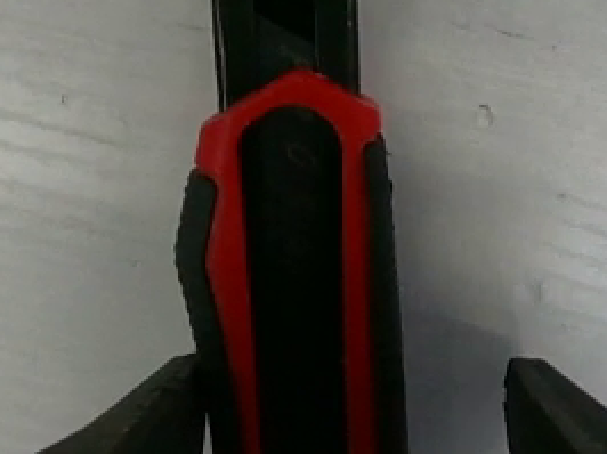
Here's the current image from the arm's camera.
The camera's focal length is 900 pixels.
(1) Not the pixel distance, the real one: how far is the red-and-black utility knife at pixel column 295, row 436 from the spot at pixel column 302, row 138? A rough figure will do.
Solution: I'd say 4 cm.
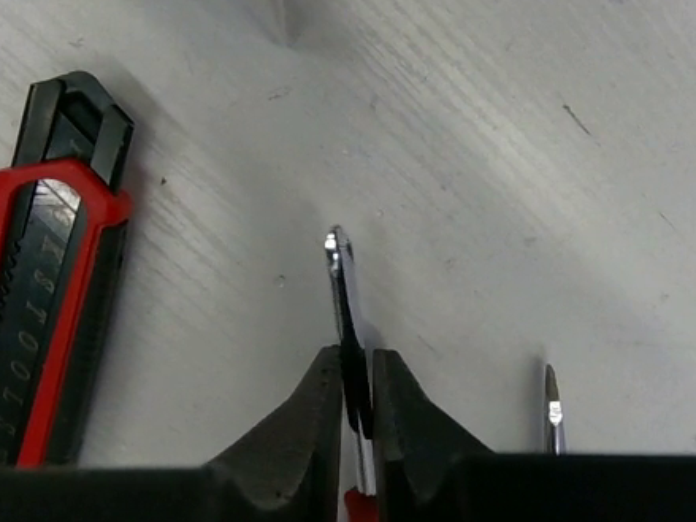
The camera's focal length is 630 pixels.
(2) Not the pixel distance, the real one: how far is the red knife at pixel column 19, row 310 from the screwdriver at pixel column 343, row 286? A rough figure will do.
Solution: I'd say 7 cm.
